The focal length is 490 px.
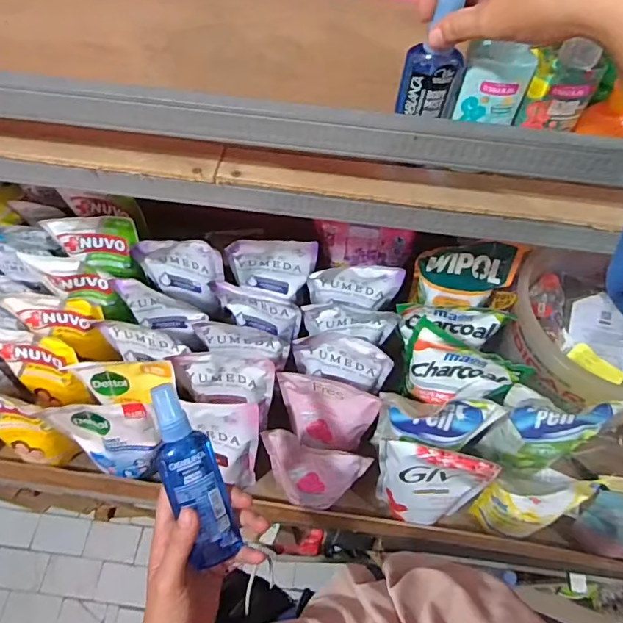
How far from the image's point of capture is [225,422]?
0.579m

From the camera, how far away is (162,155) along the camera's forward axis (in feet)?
1.433

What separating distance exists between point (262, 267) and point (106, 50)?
341mm

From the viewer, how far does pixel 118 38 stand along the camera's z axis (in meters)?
0.515

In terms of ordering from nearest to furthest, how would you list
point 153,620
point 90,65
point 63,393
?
point 153,620 < point 90,65 < point 63,393

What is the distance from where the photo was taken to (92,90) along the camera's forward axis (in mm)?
368

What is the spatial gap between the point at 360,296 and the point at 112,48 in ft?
1.415

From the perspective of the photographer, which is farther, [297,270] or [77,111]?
[297,270]

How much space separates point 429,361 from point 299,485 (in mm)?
233

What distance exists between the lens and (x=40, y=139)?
1.440ft

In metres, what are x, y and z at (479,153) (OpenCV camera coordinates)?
(0.123, -0.115, 0.361)

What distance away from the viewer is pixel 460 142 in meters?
0.357

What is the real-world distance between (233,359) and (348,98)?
333 mm

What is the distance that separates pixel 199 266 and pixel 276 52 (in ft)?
1.055

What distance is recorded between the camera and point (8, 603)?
4.227 ft

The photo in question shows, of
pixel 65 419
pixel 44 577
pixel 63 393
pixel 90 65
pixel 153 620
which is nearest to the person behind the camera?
pixel 153 620

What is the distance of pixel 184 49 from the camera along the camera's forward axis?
510 millimetres

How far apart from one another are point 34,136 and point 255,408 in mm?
356

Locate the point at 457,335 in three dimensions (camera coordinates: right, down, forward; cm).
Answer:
(20.5, 3.4, 69.4)

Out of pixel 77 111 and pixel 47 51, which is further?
pixel 47 51

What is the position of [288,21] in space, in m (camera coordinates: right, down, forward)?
(-0.025, -0.312, 0.532)

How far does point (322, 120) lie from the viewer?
359 mm

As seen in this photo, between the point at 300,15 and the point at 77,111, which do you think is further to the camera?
the point at 300,15
